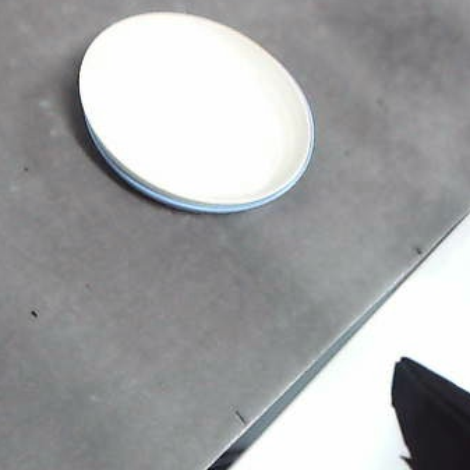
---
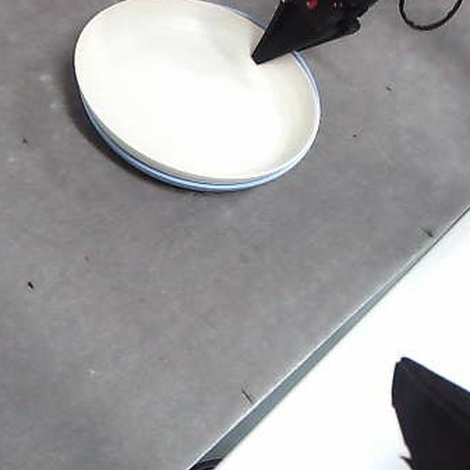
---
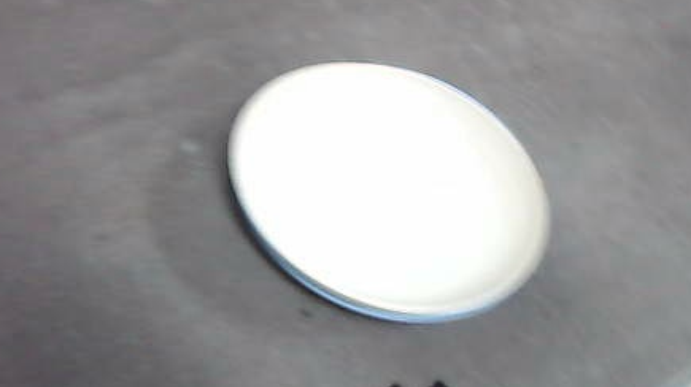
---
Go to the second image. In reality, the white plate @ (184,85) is 20 cm wide.
